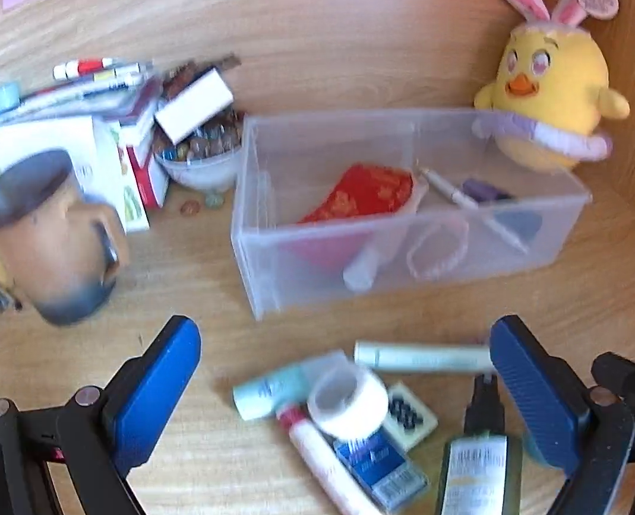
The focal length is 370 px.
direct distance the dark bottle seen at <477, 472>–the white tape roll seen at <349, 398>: 74 millimetres
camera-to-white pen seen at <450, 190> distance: 330 millimetres
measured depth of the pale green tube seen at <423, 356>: 211 millimetres
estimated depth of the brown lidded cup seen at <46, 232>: 194 millimetres
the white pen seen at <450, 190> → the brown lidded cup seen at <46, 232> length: 341 millimetres
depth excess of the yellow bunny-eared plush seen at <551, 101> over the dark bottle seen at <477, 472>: 155 millimetres
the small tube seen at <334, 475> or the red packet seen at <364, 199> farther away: The red packet
